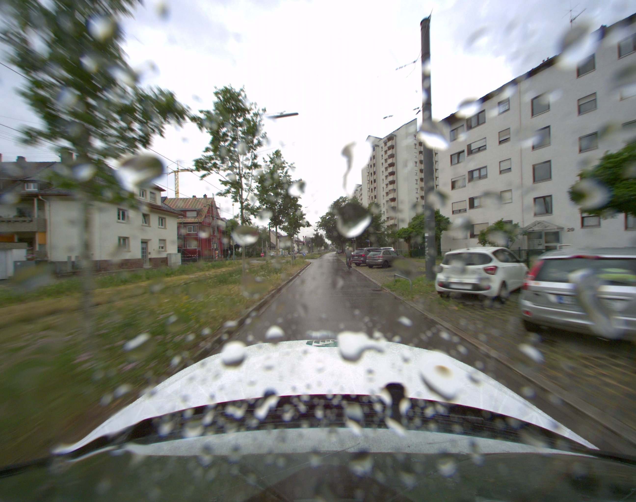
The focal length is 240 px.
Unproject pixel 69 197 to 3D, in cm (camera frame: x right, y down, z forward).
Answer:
(-2198, -443, 2070)

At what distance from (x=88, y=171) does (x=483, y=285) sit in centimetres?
795

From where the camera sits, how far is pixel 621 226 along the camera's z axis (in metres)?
15.8

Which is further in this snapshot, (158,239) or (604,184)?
(158,239)

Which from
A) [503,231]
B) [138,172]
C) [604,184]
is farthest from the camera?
[503,231]

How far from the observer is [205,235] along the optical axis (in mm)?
43305

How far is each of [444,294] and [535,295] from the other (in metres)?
3.48

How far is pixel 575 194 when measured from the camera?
8.77m

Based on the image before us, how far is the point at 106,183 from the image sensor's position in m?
3.12

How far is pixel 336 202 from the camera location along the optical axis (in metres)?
60.1

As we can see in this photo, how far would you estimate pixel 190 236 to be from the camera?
40522 millimetres

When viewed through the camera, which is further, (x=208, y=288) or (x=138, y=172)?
(x=208, y=288)

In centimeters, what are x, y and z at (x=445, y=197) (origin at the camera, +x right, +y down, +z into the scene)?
(1443, -601, 2780)

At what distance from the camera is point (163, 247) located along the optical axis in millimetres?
29558

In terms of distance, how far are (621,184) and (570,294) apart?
7438mm

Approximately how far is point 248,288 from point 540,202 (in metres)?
26.0

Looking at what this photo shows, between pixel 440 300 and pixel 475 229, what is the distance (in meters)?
21.9

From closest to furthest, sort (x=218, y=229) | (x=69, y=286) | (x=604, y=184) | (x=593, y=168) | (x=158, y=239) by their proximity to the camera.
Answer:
(x=604, y=184) < (x=593, y=168) < (x=69, y=286) < (x=158, y=239) < (x=218, y=229)

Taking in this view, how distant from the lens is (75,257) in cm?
2093

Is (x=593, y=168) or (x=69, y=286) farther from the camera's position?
(x=69, y=286)

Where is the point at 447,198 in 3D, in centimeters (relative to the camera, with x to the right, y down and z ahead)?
(1454, -580, 2761)

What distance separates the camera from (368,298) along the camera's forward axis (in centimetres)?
752

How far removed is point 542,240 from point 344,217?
4059cm
